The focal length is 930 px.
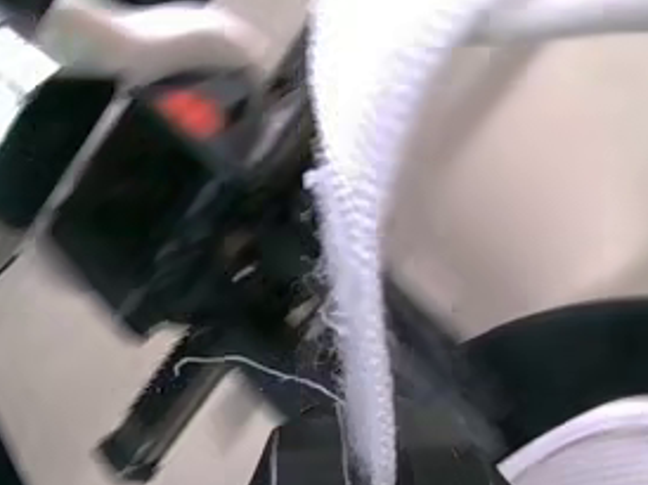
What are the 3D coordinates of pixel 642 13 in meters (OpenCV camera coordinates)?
(0.023, -0.016, 0.068)

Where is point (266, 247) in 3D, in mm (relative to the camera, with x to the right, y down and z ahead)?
(-11, 1, 178)

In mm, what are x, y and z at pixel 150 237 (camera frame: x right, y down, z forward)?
(-31, 0, 168)

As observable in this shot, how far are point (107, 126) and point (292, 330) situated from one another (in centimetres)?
5.1

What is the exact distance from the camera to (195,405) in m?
0.190

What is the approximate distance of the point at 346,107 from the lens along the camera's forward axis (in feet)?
0.238

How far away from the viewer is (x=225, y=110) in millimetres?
179

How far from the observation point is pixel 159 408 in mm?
188

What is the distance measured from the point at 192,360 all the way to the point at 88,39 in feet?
0.213

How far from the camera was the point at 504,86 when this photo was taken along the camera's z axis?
206 millimetres

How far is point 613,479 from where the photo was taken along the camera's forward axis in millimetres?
126

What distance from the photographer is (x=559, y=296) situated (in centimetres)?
17.7

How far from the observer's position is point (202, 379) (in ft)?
0.608

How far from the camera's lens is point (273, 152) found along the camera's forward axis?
170 millimetres
